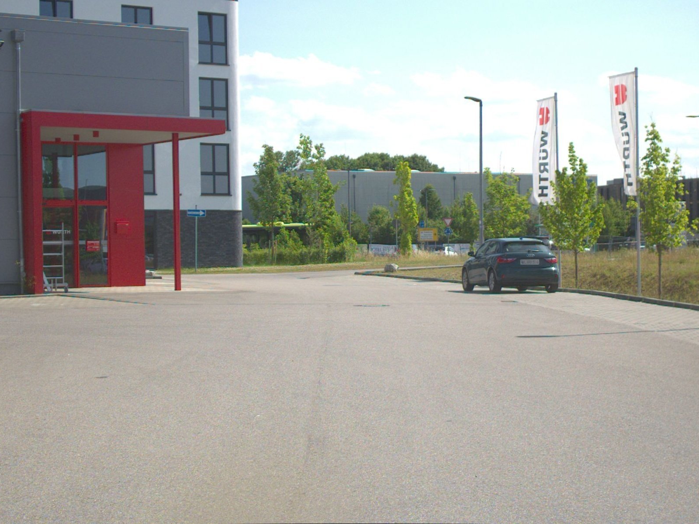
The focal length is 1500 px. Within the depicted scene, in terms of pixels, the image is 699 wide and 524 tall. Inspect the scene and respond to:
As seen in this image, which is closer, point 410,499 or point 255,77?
point 410,499

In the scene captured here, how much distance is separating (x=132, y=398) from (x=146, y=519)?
5.82 metres

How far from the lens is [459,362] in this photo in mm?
17158

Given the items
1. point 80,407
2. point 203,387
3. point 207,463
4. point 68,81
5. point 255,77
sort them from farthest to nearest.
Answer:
1. point 255,77
2. point 68,81
3. point 203,387
4. point 80,407
5. point 207,463

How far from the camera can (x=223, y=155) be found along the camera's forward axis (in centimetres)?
7360

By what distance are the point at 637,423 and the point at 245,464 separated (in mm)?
3496

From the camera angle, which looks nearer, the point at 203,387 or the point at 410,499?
the point at 410,499

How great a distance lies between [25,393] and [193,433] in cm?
344

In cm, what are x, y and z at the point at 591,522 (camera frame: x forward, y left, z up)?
(788, -127, -136)

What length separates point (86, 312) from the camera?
2814cm

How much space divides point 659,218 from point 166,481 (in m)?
36.4

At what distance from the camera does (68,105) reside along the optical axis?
36684 mm

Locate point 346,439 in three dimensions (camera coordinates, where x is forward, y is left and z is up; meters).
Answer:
(10.94, 0.03, -1.29)

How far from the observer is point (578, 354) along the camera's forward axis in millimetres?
18256

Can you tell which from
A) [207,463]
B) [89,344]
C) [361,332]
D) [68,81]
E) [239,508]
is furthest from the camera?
[68,81]

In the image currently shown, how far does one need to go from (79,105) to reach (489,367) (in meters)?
22.5

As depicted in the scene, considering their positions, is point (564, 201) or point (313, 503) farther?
point (564, 201)

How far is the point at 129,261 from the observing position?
41955 mm

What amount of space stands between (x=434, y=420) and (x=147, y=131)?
2760 centimetres

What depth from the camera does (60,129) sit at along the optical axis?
3786 centimetres

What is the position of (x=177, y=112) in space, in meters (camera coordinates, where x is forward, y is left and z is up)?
(38.38, 4.41, 3.81)

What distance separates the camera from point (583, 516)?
8.06 metres

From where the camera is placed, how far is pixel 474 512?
810cm
